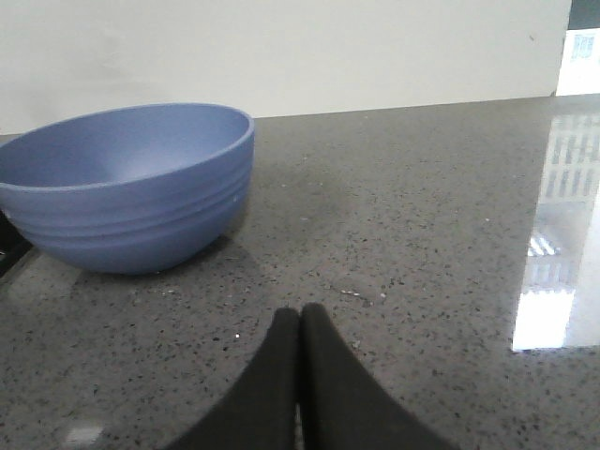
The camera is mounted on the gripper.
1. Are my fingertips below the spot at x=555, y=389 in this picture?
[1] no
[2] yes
1
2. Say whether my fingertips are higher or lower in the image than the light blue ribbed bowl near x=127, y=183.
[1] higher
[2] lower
2
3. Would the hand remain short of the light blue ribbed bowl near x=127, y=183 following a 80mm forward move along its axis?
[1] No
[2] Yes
2
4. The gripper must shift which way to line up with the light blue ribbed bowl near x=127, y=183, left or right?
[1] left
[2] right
1
